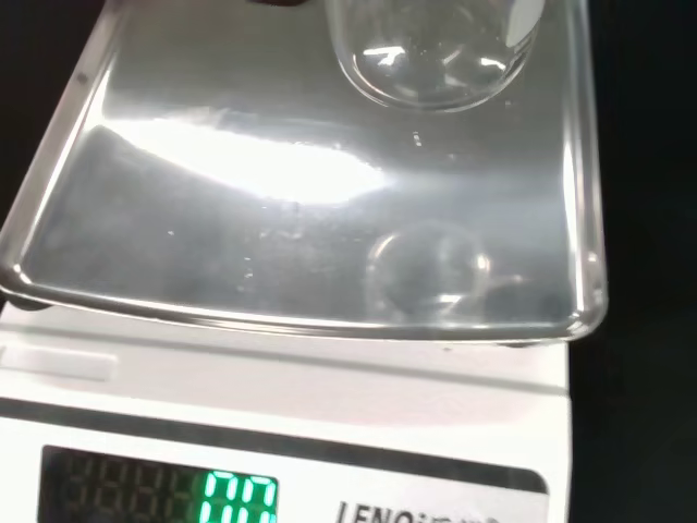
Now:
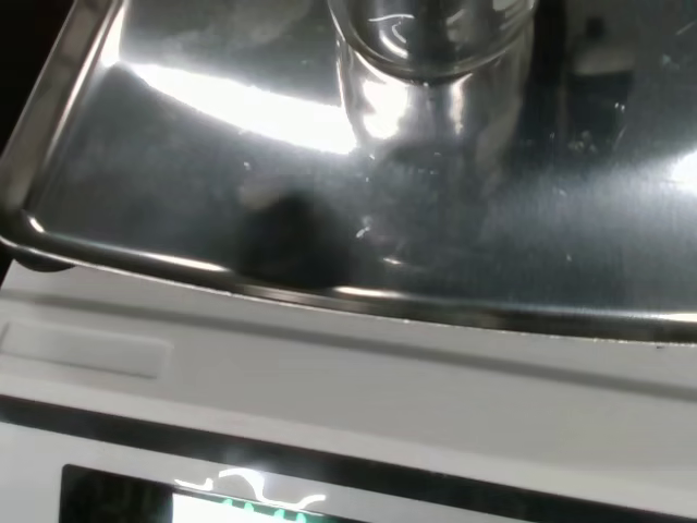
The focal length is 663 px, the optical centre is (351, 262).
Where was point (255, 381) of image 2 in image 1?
[177, 381]
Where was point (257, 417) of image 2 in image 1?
[178, 405]
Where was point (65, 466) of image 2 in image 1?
[44, 446]
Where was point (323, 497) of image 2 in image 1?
[222, 457]
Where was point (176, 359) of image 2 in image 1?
[123, 367]
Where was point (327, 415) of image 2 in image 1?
[226, 402]
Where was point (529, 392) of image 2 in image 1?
[361, 381]
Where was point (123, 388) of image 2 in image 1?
[85, 389]
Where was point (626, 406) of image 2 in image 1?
[423, 388]
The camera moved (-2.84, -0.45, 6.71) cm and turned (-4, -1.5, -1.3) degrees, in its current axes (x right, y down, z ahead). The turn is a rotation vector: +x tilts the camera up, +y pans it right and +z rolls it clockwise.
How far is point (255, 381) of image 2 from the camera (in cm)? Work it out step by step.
In image 1: (177, 381)
Lens distortion: small
Without the rotation = (177, 381) rotated by (4, 1.5, 1.3) degrees = (195, 329)
Disparity in x = 195 - 255 = -60 px
Pixels from centre = 195 - 351 = -156 px
Depth = (focal length * move right - pixels from centre * move ahead) / disparity = (663 * (-2.84) - (-156) * 6.71) / (-60) = (-1882.92 - (-1046.76)) / (-60) = -836.16 / (-60) = 13.9 cm
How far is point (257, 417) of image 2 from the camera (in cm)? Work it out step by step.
In image 1: (178, 405)
Lens distortion: small
Without the rotation = (178, 405) rotated by (4, 1.5, 1.3) degrees = (196, 353)
Disparity in y = 353 - 417 = -64 px
Pixels from centre = 353 - 262 = 91 px
Depth = (focal length * move down - pixels from centre * move ahead) / disparity = (663 * (-0.45) - 91 * 6.71) / (-64) = (-298.35 - 610.61) / (-64) = -908.96 / (-64) = 14.2 cm
